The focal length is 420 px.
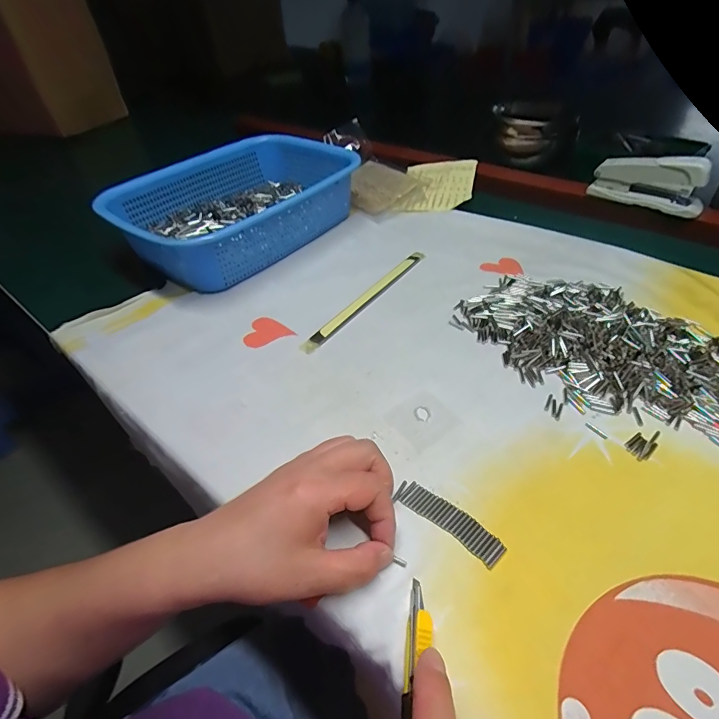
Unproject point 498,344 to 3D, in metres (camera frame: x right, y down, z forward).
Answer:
(0.128, -0.013, 0.374)

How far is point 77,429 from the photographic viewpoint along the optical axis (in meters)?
1.768

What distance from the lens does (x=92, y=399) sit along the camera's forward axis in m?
1.699

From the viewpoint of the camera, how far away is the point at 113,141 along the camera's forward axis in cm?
112.2

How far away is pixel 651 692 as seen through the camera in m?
0.189

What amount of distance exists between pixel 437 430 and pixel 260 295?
0.838ft

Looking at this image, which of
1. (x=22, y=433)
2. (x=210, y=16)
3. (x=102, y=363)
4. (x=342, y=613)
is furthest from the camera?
(x=22, y=433)

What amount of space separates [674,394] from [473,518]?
19.3 centimetres

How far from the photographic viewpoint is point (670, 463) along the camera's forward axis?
0.274m

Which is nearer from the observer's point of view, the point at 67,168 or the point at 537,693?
the point at 537,693

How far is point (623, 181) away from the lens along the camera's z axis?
48.6 centimetres

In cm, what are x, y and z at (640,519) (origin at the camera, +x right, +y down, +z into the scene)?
(17.8, 10.2, 25.0)

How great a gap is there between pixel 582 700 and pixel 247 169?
0.673 m

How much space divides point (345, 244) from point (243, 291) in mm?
140

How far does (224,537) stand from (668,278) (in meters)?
0.461

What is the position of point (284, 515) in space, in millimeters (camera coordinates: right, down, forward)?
(-39, 83, 220)

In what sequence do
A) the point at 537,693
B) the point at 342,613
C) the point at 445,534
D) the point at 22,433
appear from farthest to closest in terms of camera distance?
the point at 22,433
the point at 445,534
the point at 342,613
the point at 537,693

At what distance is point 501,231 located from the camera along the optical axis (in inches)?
19.72

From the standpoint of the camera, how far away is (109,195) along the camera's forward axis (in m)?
0.528

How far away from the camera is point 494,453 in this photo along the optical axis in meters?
0.295

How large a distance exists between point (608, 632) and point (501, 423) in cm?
14.3

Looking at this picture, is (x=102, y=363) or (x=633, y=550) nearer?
(x=633, y=550)
